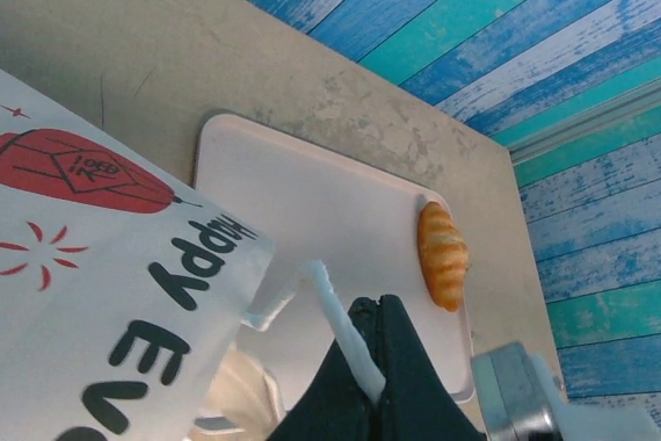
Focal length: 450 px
Question: Could you tell me how long the croissant near column 442, row 248 is in the real world?
Answer: 12.6 cm.

Question: how wide the croissant near column 442, row 248 is?
Answer: Somewhere near 6.1 cm.

Question: If I'm looking through this camera, how far away is the croissant near column 442, row 248?
Answer: That's 56.5 cm.

